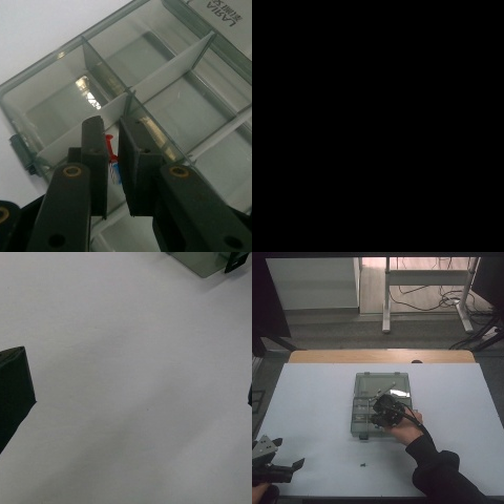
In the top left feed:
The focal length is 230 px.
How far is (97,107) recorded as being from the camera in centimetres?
16.7

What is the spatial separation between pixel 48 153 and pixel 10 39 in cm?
12.2

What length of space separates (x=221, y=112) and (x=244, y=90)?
25 millimetres

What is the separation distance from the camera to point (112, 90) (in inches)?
6.11

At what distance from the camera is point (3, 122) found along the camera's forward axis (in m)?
0.16

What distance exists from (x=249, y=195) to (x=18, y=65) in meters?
0.19

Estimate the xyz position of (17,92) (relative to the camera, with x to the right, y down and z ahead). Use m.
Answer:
(-0.069, -0.021, 0.136)

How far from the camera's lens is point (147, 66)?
18.0 cm

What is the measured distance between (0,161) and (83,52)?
3.80 inches

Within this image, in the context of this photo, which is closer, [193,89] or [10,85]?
[10,85]

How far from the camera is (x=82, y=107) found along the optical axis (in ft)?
0.55

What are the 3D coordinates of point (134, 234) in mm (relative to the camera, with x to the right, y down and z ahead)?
(5, 68, 145)

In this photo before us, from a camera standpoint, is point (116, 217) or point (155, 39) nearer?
point (116, 217)

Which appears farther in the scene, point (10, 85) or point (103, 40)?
point (103, 40)

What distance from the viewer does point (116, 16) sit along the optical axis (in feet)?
0.49

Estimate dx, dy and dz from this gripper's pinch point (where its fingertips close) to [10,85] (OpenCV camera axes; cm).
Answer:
(-5.9, -3.1, 1.4)

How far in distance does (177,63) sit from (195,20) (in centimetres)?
3.5

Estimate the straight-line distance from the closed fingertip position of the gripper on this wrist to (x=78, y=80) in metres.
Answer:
0.08

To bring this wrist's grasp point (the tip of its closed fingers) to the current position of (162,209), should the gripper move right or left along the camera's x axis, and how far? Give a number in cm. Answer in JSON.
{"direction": "right", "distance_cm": 2.0}

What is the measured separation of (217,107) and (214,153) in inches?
1.33

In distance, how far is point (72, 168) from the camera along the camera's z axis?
0.07 meters

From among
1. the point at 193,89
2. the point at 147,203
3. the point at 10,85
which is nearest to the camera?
the point at 147,203

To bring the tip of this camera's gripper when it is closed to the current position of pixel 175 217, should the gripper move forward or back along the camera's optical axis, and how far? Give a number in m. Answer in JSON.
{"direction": "back", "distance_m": 0.056}

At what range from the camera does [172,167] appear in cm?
7.0

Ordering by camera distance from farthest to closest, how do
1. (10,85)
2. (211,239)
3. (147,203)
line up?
(10,85) → (147,203) → (211,239)

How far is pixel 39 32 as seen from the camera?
0.605 ft

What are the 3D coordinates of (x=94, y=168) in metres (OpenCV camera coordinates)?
(-0.010, 0.013, 0.071)
